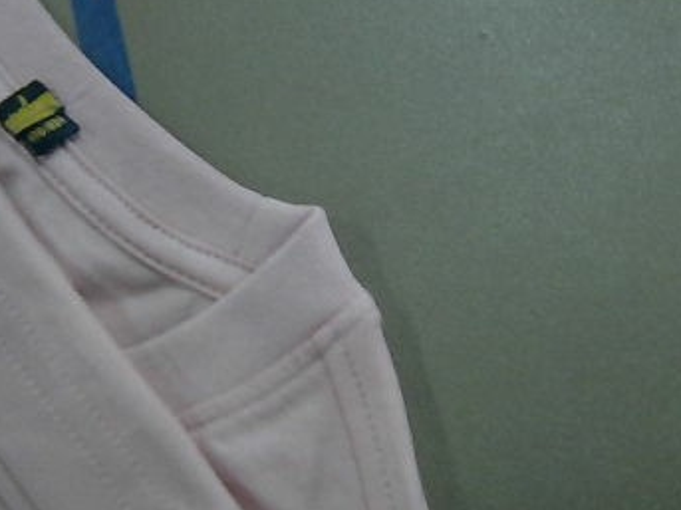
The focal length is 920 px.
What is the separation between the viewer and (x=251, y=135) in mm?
192

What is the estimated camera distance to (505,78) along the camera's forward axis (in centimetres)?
19.1

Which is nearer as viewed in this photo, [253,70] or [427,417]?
[427,417]

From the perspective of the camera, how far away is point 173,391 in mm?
176

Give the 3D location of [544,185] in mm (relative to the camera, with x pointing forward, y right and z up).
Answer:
(183, 40, 14)

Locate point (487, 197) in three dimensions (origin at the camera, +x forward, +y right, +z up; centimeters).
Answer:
(18.3, 2.9, 1.1)

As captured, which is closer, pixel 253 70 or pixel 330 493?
pixel 330 493

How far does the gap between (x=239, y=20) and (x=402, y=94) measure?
0.040m

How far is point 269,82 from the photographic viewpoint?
19.6 centimetres

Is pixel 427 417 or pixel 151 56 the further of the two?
pixel 151 56

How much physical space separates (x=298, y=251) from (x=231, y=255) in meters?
0.014

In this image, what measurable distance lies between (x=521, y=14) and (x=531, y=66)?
1.2cm

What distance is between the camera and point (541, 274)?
0.177 m

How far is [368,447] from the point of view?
0.551 feet

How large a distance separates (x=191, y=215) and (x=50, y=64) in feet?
0.164

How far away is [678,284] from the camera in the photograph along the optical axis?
17.4 centimetres

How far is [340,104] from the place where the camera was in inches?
7.58

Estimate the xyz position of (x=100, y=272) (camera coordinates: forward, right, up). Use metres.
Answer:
(0.185, -0.049, -0.004)

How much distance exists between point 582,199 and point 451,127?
30mm

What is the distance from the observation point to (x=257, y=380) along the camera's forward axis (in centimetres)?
17.4

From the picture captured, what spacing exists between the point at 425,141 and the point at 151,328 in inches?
2.63
